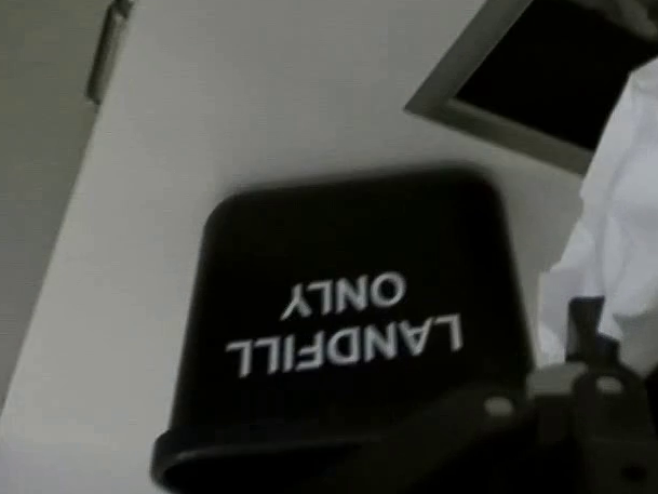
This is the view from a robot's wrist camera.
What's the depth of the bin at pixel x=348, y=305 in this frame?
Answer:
Around 39.0 cm.
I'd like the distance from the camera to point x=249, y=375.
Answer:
Around 37.9 cm.
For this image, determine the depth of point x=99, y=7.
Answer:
Around 117.6 cm.
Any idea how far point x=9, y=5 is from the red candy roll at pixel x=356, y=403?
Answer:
This image doesn't seem to have a red candy roll in it.
